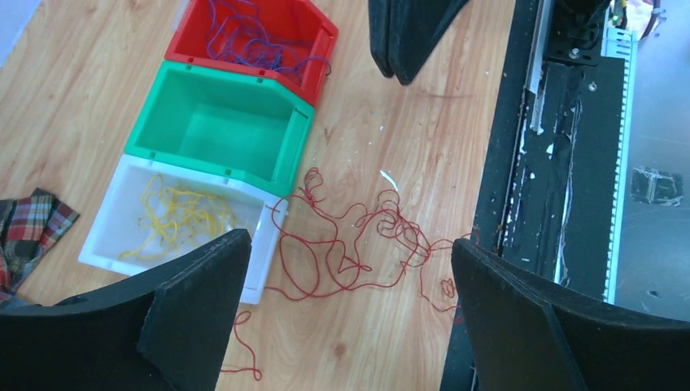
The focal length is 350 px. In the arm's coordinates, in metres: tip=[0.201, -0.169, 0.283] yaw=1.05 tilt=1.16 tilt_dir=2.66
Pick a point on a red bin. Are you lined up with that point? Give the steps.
Red bin: pixel (216, 22)
Spot straight below the gripper: (371, 282)
Offset right in the picture ≈ -0.205 m
Offset up in the picture ≈ 0.330 m
Picture right, in the arm's axes = (cos(yaw), sin(yaw)) = (cos(1.05), sin(1.05)) = (0.498, 0.867)
Picture up, in the arm's axes = (-sin(yaw), cos(yaw)) = (-0.867, 0.498)
Move = offset right · picture right + offset up · picture up = -0.205 · (0.498, 0.867) + 0.330 · (-0.867, 0.498) = (-0.388, -0.013) m
Goal = tip + move = (0.201, -0.169) + (-0.388, -0.013) = (-0.187, -0.182) m
Length of the move = √((-0.388)² + (-0.013)²) = 0.388 m
Lined up (within 0.02 m)? 0.388 ≥ 0.02, so no
